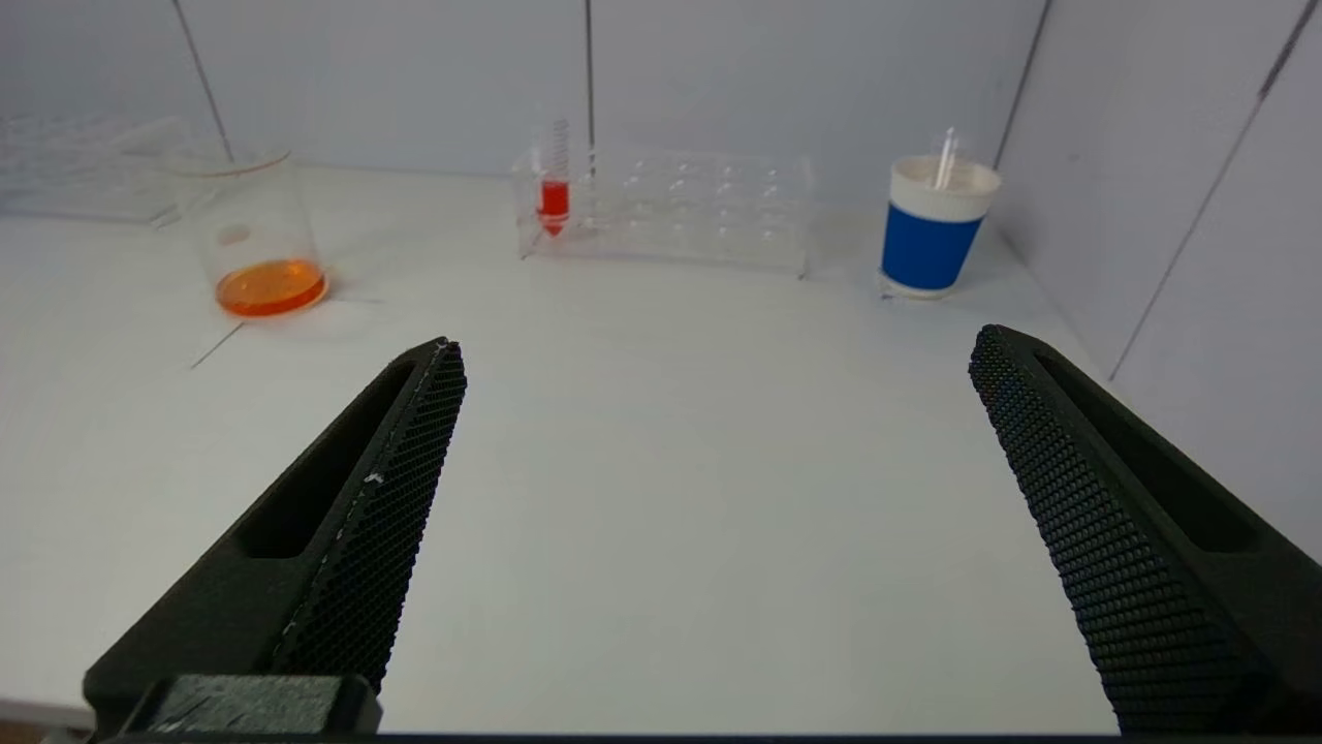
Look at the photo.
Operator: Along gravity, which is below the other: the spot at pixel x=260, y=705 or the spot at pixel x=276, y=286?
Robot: The spot at pixel x=276, y=286 is lower.
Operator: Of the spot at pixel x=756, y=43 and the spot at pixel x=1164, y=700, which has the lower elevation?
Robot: The spot at pixel x=756, y=43 is lower.
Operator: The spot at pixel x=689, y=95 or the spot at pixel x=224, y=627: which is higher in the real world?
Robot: It's the spot at pixel x=224, y=627.
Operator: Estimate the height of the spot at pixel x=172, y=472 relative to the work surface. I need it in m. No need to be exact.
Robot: Its height is 0.00 meters.
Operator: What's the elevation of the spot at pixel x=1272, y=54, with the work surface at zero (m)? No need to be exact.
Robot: Its height is 0.19 meters.
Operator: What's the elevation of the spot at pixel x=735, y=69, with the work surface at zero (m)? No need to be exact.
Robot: It's 0.11 meters up.
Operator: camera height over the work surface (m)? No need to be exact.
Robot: The camera is at 0.26 meters.
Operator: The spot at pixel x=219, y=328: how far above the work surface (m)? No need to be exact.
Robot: It's 0.00 meters up.
